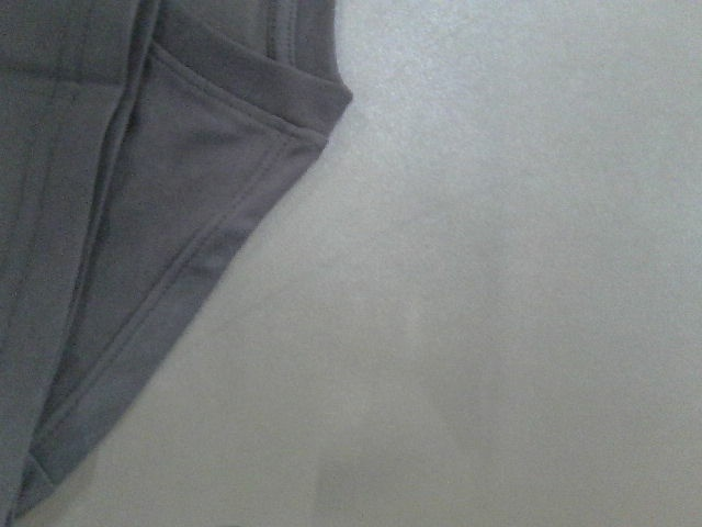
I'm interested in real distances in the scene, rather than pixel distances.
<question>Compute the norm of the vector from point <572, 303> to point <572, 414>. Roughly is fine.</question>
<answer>0.04 m</answer>
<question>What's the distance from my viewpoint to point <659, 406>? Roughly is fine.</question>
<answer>0.20 m</answer>
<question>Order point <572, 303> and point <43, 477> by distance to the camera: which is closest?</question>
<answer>point <43, 477></answer>
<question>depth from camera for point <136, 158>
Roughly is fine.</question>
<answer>0.17 m</answer>
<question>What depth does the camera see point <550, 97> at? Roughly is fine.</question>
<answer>0.20 m</answer>
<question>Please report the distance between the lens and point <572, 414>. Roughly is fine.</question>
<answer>0.19 m</answer>
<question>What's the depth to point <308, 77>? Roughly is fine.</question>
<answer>0.18 m</answer>
